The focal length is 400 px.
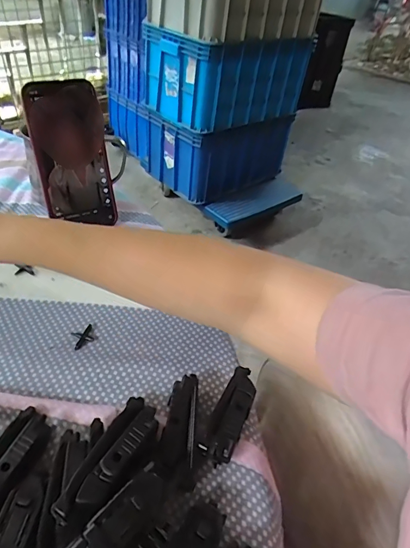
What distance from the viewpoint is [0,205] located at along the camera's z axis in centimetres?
48.3

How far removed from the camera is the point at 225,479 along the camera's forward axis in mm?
275

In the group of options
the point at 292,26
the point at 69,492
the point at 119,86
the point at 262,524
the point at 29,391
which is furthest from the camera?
the point at 119,86

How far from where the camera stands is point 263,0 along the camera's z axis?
4.882ft

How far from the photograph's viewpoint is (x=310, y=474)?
40.7 centimetres

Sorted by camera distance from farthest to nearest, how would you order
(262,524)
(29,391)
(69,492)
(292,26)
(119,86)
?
1. (119,86)
2. (292,26)
3. (29,391)
4. (262,524)
5. (69,492)

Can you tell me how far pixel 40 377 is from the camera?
0.311 metres

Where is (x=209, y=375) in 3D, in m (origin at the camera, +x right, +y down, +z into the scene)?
(0.003, 0.083, 0.332)

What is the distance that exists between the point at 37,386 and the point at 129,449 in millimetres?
109

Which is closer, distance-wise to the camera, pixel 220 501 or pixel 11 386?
pixel 220 501

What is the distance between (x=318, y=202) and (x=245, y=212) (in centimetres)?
56.6

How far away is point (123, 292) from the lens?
332 millimetres

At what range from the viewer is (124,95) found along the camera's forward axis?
246.3 cm

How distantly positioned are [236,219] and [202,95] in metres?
0.526

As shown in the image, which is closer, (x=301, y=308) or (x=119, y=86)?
(x=301, y=308)

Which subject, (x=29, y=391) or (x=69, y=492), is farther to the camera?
(x=29, y=391)

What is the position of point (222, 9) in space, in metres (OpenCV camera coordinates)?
(0.060, -0.933, 1.410)

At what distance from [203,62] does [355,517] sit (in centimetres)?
145.3

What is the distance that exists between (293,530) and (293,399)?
5.22 inches

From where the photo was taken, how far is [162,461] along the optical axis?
0.263 meters

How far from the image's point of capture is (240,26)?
148.6cm

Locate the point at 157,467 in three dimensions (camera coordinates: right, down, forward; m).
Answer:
(-0.031, 0.123, 0.261)

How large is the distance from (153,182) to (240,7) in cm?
95.3
